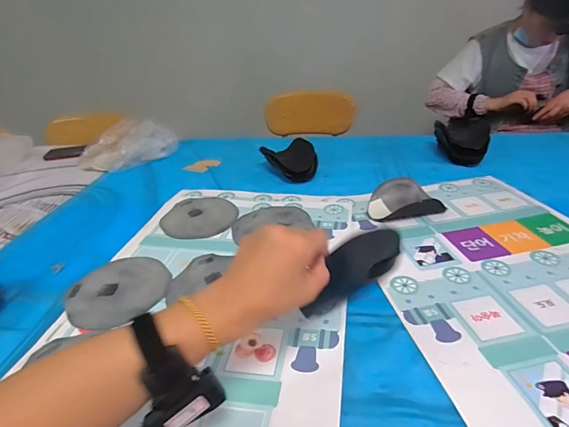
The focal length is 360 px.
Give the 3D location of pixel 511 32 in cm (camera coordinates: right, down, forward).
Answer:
(80.7, -64.2, 128.5)

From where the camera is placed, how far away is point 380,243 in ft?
1.453

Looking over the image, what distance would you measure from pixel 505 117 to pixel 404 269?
1030 mm

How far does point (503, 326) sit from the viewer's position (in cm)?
45.5

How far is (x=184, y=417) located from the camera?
30.5cm

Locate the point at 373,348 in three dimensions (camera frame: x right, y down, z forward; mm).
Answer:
(108, 163, 439)

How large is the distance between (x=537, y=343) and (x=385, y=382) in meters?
0.194

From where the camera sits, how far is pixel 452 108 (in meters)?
1.374

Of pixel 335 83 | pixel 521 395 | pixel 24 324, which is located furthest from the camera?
pixel 335 83

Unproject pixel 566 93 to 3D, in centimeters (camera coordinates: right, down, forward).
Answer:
(91.6, -39.0, 117.4)

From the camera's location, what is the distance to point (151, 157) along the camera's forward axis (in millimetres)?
1067

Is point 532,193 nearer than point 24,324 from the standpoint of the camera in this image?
No

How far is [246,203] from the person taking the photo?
30.69 inches

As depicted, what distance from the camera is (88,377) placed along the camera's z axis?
258 mm

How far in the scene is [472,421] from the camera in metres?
0.359

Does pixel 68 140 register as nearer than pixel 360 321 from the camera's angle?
No

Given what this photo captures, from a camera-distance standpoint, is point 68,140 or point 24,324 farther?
point 68,140

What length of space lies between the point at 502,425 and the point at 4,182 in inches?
46.82

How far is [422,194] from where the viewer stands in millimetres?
736

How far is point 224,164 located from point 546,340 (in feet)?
2.640

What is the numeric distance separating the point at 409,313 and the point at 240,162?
663 mm

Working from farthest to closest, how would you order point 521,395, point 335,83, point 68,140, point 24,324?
point 335,83 > point 68,140 > point 24,324 > point 521,395

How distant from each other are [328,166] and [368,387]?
2.042ft
